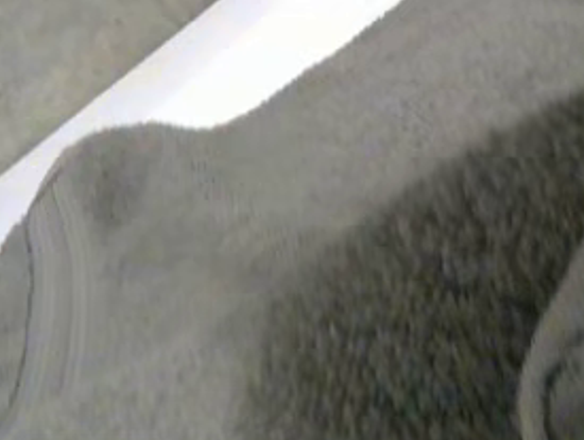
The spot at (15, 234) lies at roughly 43.2cm from the camera.
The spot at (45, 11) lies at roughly 69.8cm from the camera.
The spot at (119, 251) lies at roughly 37.1cm from the camera.
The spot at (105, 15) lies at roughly 71.5cm from the camera.
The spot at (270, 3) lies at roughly 64.0cm from the camera.
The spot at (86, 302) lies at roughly 36.0cm from the camera.
